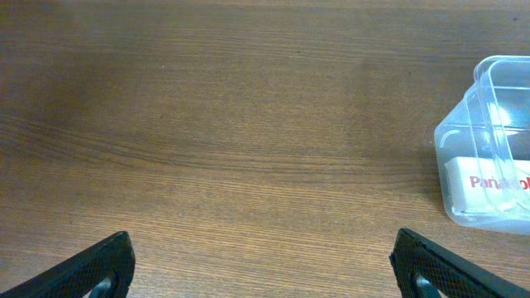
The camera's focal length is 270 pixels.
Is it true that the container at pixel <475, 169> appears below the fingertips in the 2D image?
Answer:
no
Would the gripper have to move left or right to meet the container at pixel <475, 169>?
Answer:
right
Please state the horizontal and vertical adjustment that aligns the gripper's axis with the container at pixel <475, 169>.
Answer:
right: 0.201m, then down: 0.056m
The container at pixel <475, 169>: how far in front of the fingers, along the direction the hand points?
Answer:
0.150m
